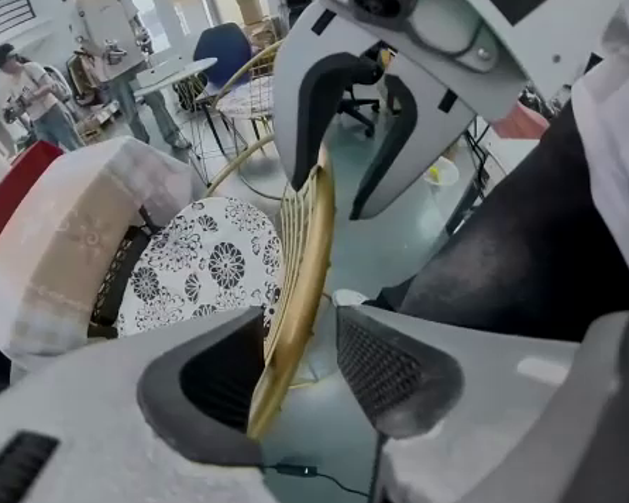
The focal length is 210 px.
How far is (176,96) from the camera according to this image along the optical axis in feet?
6.165

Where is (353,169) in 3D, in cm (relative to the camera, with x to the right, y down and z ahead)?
(23.6, -47.9, 118.8)

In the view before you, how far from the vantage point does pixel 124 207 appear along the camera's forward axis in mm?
452

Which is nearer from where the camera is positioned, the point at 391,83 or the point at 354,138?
the point at 391,83

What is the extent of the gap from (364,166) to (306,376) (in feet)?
3.620

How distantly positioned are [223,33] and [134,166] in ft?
4.498

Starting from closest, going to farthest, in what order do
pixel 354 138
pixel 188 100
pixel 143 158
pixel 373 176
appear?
pixel 373 176 → pixel 143 158 → pixel 354 138 → pixel 188 100

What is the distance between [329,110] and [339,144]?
53.62 inches

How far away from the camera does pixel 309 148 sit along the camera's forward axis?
0.390 feet

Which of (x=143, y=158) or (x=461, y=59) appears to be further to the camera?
(x=143, y=158)

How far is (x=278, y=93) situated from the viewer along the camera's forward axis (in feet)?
0.321

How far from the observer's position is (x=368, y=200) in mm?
128

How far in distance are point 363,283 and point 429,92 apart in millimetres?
842

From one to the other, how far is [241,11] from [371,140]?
2789 millimetres

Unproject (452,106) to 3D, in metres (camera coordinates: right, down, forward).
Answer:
(0.069, -0.066, 0.078)

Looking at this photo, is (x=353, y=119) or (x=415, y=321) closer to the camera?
(x=415, y=321)

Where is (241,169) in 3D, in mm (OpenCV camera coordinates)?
(-500, -548, 1324)

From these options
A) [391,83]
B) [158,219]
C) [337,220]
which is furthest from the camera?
[337,220]

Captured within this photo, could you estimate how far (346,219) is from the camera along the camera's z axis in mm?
1033

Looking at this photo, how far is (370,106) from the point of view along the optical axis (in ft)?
4.821

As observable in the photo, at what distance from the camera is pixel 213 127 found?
124.7 cm

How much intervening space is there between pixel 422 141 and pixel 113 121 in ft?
15.383

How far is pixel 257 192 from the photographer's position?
1.209 metres
